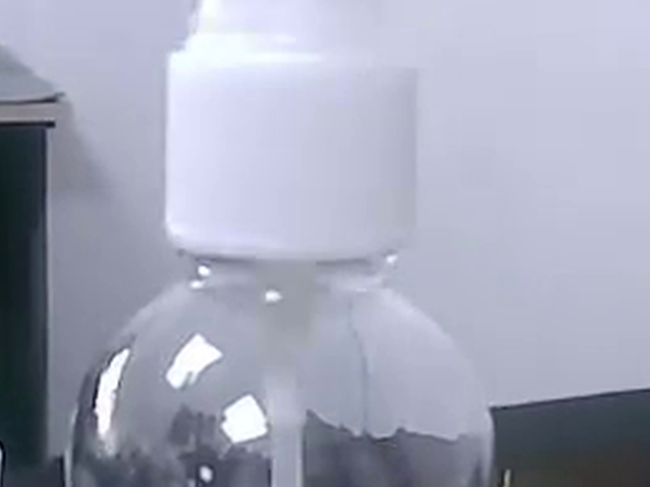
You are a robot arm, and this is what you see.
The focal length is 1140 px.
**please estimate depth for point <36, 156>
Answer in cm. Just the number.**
153.2

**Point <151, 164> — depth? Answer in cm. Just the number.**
160.7

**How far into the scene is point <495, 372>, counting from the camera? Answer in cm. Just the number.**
108.1

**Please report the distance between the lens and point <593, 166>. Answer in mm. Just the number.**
952

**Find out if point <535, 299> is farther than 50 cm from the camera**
yes

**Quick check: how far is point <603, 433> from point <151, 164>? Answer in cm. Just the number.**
113.8

